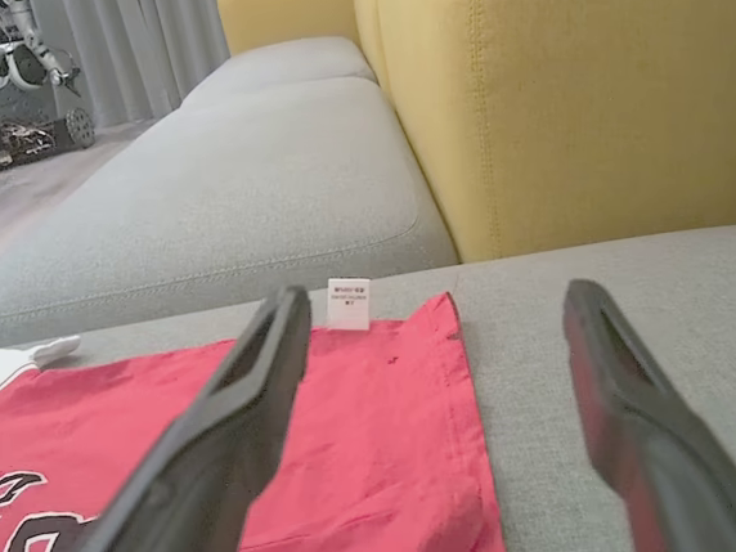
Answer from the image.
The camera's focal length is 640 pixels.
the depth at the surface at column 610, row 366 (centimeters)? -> Roughly 8.6 centimeters.
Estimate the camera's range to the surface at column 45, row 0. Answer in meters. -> Roughly 3.501 meters.
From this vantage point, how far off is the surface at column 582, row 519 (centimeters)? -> Roughly 24.9 centimeters.
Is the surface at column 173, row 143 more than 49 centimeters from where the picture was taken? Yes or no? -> Yes.
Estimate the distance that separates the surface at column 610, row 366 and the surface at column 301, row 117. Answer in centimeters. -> Roughly 109.0 centimeters.
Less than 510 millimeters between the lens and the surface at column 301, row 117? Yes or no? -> No.
